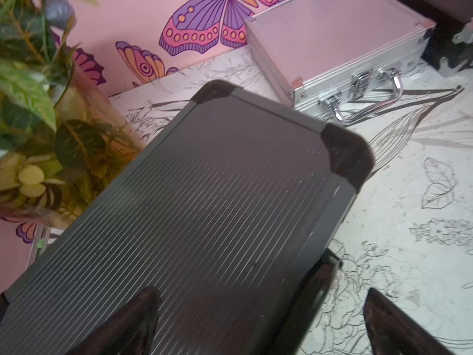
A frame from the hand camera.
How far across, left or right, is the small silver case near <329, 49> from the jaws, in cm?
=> 9.7 cm right
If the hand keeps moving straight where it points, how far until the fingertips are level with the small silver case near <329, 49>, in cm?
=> Around 28.3 cm
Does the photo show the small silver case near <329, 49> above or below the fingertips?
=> Above
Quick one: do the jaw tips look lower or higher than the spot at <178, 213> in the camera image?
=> Lower
